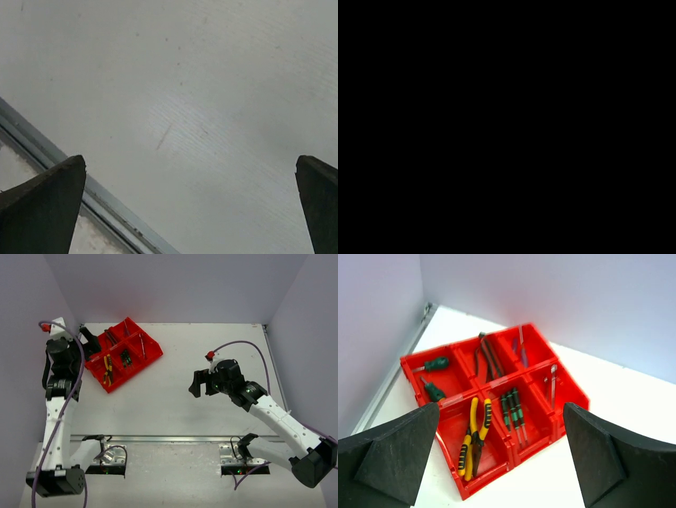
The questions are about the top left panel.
Side offset from my fingertips to the metal rail @ (126, 224)? Tell me briefly.
6.8 centimetres to the left, more or less.

Need depth of the metal rail @ (126, 224) from the camera. Tell me briefly.
I'd say 37.4 centimetres.

